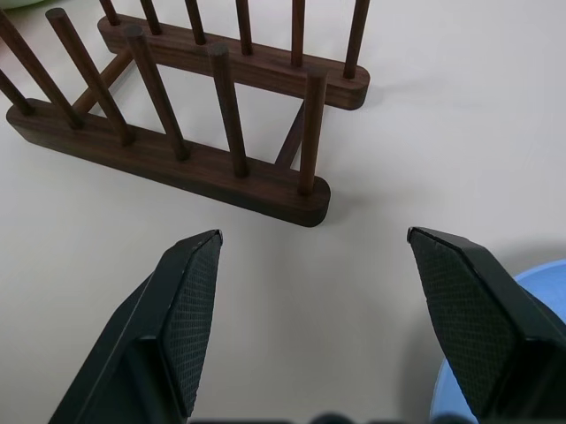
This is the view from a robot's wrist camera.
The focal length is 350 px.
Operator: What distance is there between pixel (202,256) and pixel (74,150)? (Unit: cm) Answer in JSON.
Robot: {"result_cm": 17.2}
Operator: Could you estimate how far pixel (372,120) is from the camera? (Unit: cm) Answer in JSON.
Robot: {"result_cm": 23.3}
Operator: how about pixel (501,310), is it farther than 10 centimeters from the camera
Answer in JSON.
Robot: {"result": false}
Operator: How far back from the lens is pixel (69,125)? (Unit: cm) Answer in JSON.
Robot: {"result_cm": 21.0}
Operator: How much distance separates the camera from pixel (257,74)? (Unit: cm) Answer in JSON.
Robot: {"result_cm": 24.0}
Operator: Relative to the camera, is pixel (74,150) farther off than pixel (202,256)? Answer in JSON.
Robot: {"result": true}
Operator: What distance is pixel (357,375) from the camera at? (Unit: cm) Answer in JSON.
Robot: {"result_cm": 15.6}
